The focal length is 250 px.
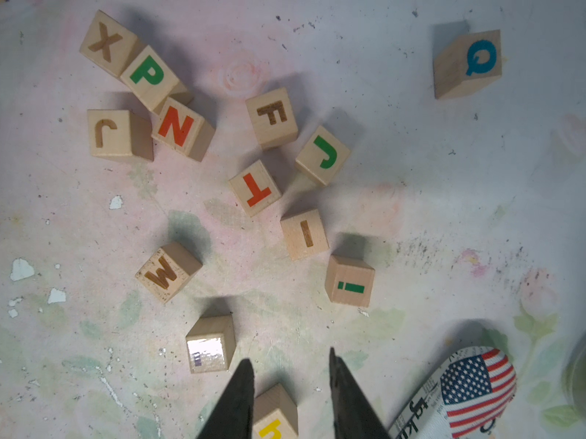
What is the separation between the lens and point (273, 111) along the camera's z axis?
0.17 m

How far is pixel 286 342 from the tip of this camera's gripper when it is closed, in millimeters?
134

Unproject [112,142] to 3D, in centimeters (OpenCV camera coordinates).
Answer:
(-12.7, -5.0, 17.2)

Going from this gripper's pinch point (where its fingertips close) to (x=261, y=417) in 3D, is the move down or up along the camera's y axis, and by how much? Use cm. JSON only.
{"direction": "down", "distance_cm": 9.5}

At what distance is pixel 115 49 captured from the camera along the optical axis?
0.551 ft

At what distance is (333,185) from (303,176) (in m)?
0.03

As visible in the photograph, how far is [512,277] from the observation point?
22.3 centimetres

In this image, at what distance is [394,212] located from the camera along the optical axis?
214 mm

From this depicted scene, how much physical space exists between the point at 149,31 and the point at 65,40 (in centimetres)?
6.7

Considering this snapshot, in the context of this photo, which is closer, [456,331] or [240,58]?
[240,58]

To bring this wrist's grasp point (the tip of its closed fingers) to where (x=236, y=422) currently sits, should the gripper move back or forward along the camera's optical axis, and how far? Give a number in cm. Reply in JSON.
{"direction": "back", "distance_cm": 2.9}

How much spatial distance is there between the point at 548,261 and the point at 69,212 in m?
0.42

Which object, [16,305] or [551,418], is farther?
[551,418]

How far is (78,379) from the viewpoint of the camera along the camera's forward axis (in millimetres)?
213

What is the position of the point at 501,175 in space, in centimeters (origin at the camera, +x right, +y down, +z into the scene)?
(17.7, -3.4, 21.6)

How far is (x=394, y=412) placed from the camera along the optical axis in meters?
0.23

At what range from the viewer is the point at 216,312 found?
21.4cm

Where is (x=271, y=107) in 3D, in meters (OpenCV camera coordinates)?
(-0.015, -0.073, 0.175)

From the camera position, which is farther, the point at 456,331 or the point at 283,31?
the point at 456,331

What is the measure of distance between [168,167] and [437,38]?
0.785 feet

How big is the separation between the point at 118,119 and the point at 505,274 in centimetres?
33.2

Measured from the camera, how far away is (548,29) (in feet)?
0.69

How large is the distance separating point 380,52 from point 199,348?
0.26 m

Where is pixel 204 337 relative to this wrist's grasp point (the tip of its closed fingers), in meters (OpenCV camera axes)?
(-0.066, 0.031, 0.091)

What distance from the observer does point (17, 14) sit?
7.52 inches
